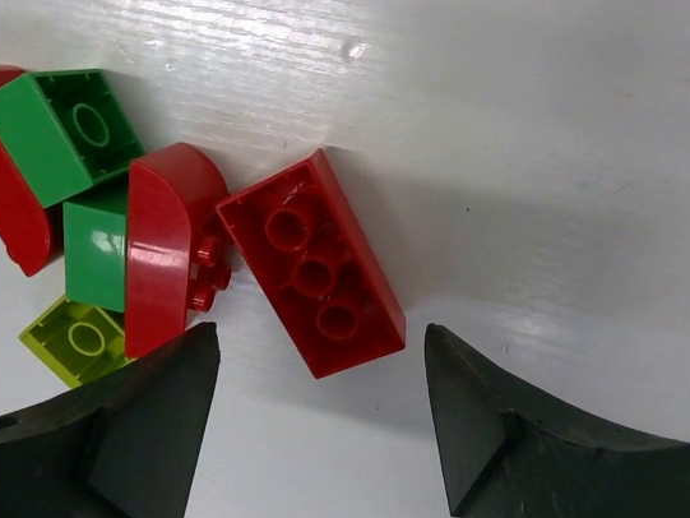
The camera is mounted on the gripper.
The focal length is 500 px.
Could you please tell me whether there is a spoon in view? No, there isn't.
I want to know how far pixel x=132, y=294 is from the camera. Estimated at 146 mm.
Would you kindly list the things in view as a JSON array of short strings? ["red rectangular toy brick", "red curved toy brick", "red toy piece at the left edge", "green toy brick", "green toy brick", "yellow-green toy brick", "dark gripper finger", "dark gripper finger", "pale shiny surface"]
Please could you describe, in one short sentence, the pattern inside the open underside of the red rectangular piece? It has three round hollow tubes in a row.
